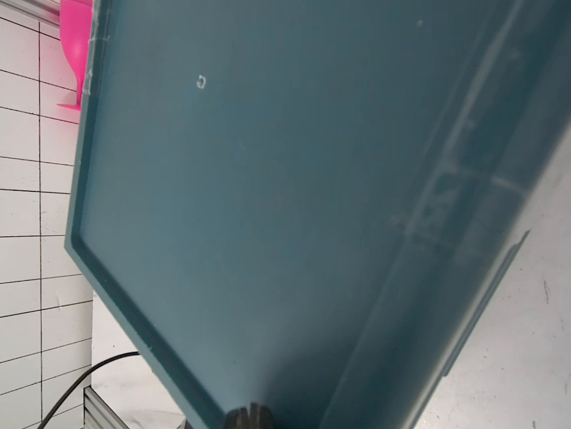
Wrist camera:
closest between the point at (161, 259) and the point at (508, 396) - the point at (161, 259)
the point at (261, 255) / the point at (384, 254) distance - 3.7 cm
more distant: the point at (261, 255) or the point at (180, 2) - the point at (180, 2)
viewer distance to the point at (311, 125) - 8.6 cm
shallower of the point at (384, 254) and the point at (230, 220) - the point at (384, 254)
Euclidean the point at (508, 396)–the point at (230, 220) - 25.4 cm
